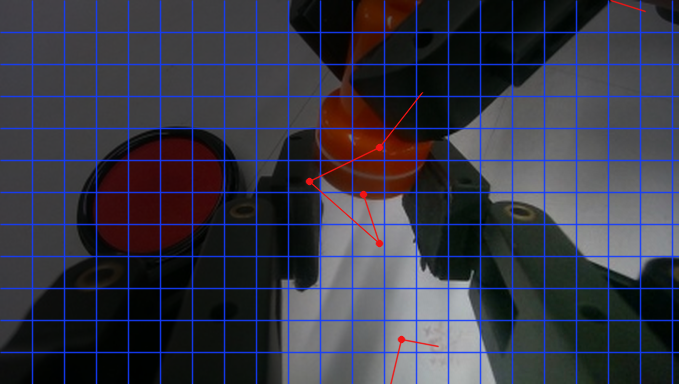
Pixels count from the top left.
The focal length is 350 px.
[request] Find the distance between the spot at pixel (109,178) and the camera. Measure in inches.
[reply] 6.0 inches.
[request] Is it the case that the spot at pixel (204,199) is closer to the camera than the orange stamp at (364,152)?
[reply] No.
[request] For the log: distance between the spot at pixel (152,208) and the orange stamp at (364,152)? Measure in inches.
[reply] 4.4 inches.
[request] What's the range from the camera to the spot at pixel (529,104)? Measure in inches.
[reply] 6.9 inches.
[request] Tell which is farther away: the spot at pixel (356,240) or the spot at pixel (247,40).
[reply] The spot at pixel (247,40).
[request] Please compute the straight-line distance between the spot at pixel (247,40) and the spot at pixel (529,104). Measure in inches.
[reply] 6.4 inches.
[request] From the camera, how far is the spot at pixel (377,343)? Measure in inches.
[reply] 5.0 inches.
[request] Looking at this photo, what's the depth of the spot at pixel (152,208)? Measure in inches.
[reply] 5.7 inches.
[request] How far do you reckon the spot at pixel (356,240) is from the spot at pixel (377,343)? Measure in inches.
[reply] 1.6 inches.
